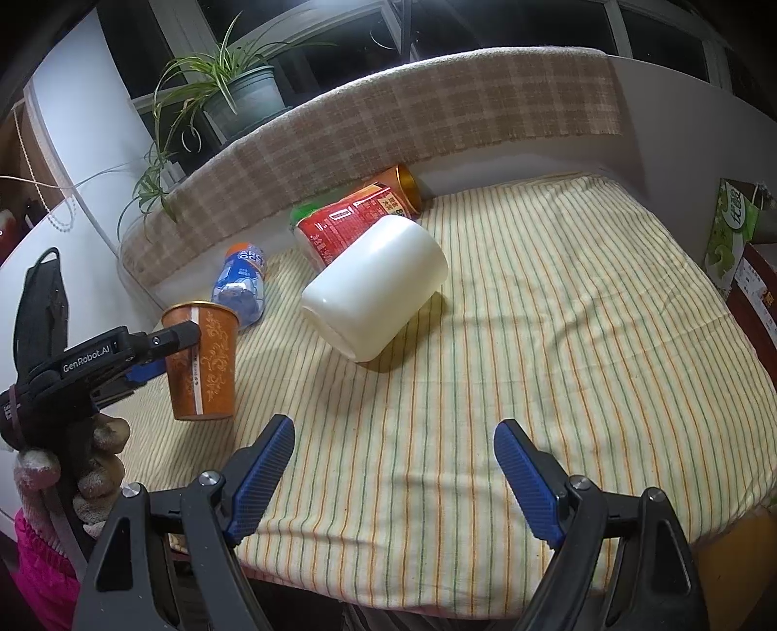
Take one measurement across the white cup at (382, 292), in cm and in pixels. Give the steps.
Physical size ≈ 6.9 cm
Opposite edges: (342, 252), (409, 319)
Size in pixels = sqrt((409 - 342)^2 + (319 - 252)^2) = 95 px
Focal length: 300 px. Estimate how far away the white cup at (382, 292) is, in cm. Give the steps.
Distance = focal length * physical size / size in pixels = 300 * 6.9 / 95 = 21.8 cm
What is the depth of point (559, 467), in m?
0.074
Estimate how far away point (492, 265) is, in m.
0.259
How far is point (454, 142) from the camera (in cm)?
32.3
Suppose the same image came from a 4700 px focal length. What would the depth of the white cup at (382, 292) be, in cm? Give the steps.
Distance = focal length * physical size / size in pixels = 4700 * 6.9 / 95 = 341.4 cm
